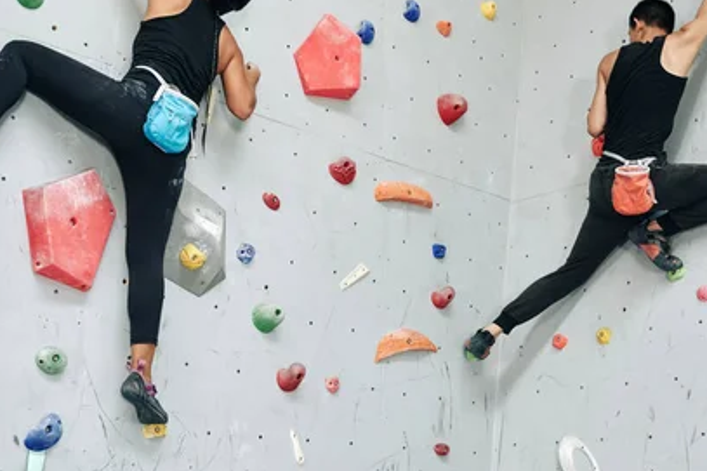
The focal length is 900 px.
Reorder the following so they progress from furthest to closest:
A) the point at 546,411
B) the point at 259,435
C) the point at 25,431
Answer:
1. the point at 546,411
2. the point at 259,435
3. the point at 25,431

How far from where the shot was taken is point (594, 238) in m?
2.84

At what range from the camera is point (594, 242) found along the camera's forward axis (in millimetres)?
2848

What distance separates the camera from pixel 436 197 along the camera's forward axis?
3064 mm

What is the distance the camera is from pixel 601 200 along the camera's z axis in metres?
2.78

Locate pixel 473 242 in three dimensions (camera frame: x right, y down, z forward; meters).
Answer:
(0.42, 0.02, 3.16)

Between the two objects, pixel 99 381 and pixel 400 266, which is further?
pixel 400 266

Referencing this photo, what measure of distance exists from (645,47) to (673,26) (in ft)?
0.59

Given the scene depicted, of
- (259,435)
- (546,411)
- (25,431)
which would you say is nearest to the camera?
(25,431)

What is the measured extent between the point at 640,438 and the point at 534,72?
4.52 ft

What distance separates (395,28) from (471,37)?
1.27ft

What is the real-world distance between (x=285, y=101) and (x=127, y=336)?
0.83 m

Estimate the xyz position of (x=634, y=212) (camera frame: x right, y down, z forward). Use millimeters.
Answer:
(852, -68, 2698)

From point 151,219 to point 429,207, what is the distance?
1127 millimetres

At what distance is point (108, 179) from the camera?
2.21 metres

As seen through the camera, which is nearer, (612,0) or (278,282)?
(278,282)

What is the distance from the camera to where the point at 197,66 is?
7.33 ft

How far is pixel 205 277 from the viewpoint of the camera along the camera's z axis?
239 cm

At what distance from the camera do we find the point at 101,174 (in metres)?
2.20

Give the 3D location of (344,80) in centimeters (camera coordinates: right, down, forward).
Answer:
(-3, -48, 276)

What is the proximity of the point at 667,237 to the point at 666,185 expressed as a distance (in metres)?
0.20

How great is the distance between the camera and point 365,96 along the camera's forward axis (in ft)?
9.40

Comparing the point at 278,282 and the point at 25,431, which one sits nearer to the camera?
the point at 25,431
